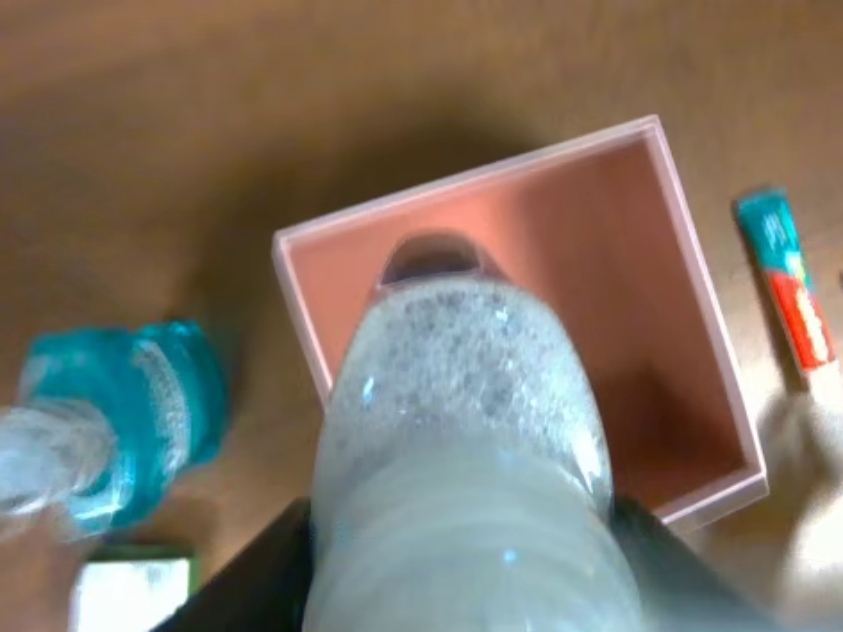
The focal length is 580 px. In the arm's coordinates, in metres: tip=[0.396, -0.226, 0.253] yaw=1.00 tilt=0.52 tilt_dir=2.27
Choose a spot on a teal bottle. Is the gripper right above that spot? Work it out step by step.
Teal bottle: at (77, 456)
Going straight down, the gripper lands at: (399, 392)
Gap right in the image ≈ -0.112 m
Gap up in the image ≈ -0.008 m
Image right, in the arm's axes = (cos(yaw), sin(yaw)) = (cos(1.00), sin(1.00)) = (0.540, 0.841)
Image up, in the arm's axes = (-sin(yaw), cos(yaw)) = (-0.841, 0.540)
Move = gap right · image right + gap up · image up = -0.112 · (0.540, 0.841) + (-0.008) · (-0.841, 0.540) = (-0.054, -0.099) m
Goal = tip + move = (0.396, -0.226) + (-0.054, -0.099) = (0.342, -0.325) m
Distance to move = √((-0.054)² + (-0.099)²) = 0.113 m
Lined up (within 0.02 m)? 0.113 ≥ 0.02, so no
